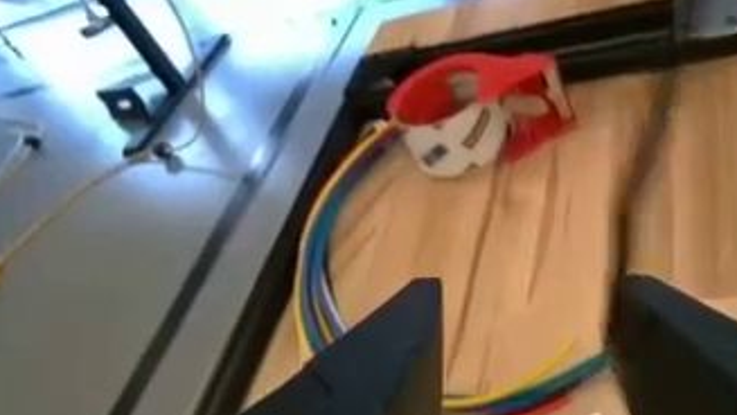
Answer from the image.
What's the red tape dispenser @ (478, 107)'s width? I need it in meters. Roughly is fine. around 0.09 meters
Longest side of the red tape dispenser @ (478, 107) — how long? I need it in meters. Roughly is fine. around 0.12 meters
